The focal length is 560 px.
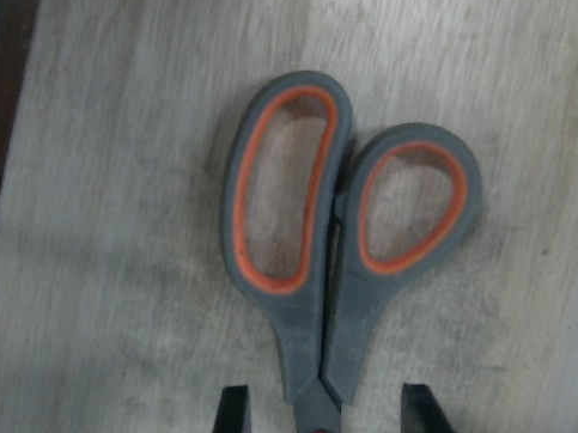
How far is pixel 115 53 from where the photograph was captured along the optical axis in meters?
0.17

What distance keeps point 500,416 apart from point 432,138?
0.322ft

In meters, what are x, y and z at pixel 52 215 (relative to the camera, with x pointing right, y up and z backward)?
(-0.077, 0.000, -0.181)

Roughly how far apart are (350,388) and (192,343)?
5.4cm

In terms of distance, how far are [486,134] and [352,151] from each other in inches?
1.67

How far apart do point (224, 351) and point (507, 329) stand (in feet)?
0.31

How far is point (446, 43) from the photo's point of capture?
17.2 cm

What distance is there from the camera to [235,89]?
17.4 cm

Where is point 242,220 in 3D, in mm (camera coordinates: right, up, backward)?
(-15, -1, -174)

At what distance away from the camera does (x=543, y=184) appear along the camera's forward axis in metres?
0.18

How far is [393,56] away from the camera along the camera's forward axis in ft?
0.57

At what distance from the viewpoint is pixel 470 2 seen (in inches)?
6.69

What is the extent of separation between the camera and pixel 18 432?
0.626 ft

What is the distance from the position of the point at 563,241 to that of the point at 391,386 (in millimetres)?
74

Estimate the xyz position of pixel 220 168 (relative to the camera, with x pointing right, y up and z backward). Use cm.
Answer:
(-2.2, 1.6, -17.8)

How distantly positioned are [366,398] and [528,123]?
0.342 feet

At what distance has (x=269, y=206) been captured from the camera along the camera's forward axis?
0.18m

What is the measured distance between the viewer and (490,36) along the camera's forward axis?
17.1 cm
